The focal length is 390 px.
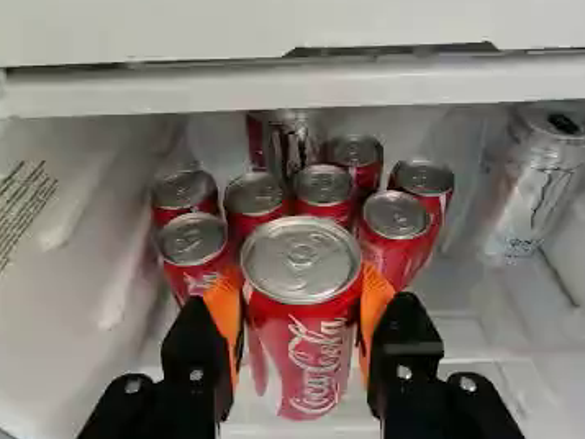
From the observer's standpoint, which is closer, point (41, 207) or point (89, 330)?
point (41, 207)

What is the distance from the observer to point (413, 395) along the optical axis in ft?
0.394

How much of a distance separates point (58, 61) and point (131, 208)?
178 mm

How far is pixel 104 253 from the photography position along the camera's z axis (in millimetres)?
276

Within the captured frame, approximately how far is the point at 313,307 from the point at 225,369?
0.040 metres

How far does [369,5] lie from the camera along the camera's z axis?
0.138m

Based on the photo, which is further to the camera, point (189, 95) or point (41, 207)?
point (41, 207)

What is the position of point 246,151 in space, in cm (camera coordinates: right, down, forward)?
(-5.8, -8.8, 50.2)

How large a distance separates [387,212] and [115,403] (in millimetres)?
246

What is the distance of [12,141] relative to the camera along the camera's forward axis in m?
0.189

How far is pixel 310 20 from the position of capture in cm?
14.1

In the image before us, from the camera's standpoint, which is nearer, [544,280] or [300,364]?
[300,364]

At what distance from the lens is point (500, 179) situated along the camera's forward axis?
34.3cm

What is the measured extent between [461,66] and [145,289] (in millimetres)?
285

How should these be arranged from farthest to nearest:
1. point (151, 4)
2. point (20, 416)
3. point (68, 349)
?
point (68, 349)
point (20, 416)
point (151, 4)

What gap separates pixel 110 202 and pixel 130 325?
0.098 meters

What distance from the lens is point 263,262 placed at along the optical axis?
0.160m

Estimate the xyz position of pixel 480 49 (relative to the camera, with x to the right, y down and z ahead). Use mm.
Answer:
(81, -73, 166)

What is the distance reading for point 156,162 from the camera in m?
0.366

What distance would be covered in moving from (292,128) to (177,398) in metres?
0.283

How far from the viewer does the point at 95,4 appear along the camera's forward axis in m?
0.135

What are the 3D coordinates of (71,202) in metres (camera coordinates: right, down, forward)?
(-0.132, -0.010, 0.235)

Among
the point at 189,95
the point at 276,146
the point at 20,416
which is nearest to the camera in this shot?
the point at 189,95
